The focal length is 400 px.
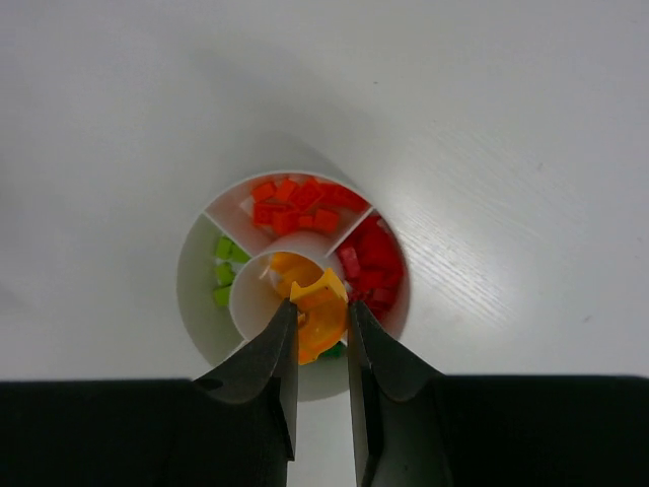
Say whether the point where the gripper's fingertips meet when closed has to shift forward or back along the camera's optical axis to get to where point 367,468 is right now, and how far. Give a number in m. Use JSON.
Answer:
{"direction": "back", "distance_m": 0.086}

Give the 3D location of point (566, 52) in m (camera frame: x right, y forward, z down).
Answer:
(0.176, 0.297, -0.148)

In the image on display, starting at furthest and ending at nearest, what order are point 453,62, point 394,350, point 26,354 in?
point 26,354 → point 453,62 → point 394,350

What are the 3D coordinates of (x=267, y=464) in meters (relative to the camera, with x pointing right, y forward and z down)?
(-0.010, 0.063, 0.034)

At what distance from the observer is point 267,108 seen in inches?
12.48

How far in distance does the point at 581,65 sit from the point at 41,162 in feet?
1.449

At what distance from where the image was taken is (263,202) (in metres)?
0.291

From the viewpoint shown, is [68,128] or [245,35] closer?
[245,35]

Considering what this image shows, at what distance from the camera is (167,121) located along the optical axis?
12.71 inches

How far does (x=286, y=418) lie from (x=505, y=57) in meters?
0.321

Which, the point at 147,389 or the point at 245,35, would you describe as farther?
the point at 245,35

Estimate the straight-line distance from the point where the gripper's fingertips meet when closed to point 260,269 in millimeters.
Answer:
113

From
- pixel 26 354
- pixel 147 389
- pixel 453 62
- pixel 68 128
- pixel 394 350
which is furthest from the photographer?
pixel 26 354

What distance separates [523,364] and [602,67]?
0.243 metres

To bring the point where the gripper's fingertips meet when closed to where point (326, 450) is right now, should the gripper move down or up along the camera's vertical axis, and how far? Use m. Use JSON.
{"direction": "down", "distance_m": 0.164}

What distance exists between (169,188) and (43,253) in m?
0.132

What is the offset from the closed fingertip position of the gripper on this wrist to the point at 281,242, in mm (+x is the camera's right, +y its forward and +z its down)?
(-28, 98, -25)

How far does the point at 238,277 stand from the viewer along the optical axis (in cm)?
22.3

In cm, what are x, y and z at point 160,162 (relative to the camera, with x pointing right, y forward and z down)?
(-14.2, 32.9, -7.1)

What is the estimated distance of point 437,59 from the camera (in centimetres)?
30.3

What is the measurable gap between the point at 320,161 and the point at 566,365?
26.9 cm

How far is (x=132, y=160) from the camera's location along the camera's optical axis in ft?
1.083

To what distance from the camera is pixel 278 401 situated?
0.061 meters

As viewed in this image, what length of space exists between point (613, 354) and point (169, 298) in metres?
0.381

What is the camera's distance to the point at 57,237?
1.132 ft

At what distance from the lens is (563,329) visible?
13.05 inches
